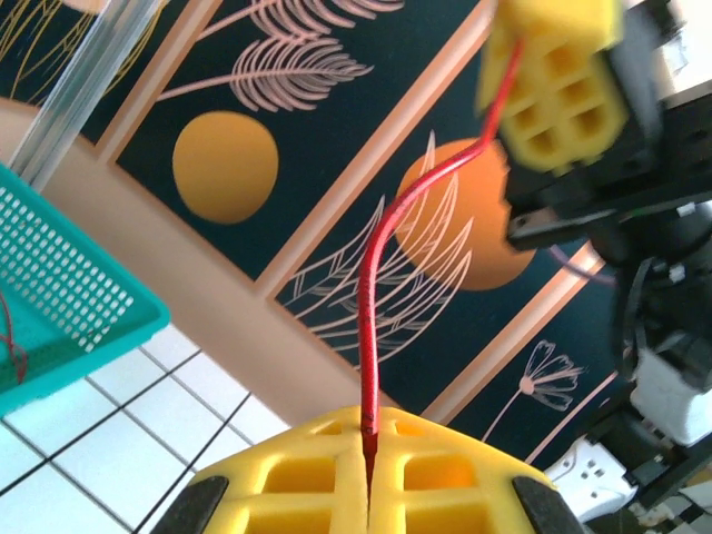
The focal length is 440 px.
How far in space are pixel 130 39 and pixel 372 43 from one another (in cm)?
37.8

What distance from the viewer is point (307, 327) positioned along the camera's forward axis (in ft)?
2.384

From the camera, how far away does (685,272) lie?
0.664ft

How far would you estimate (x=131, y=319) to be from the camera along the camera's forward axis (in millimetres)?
489

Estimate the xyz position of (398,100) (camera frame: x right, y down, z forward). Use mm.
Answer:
(67, -252, 654)

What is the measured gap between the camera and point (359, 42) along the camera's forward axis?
0.649 m

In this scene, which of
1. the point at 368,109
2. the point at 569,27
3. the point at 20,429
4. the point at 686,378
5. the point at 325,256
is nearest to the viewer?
the point at 569,27

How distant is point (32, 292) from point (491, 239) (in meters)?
0.601

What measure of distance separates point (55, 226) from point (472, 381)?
2.009 ft

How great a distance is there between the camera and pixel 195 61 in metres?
0.685

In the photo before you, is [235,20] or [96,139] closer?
[235,20]

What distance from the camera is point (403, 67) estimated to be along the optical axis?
64.6cm

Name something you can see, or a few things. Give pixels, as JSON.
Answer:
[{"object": "red cable", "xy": [372, 300]}]

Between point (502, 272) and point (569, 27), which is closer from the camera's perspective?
point (569, 27)

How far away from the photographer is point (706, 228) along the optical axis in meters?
0.188

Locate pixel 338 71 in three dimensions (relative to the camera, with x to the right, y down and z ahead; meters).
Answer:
(-0.023, -0.298, 0.660)

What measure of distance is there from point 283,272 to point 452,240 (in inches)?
10.79

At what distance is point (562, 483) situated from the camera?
1.400ft
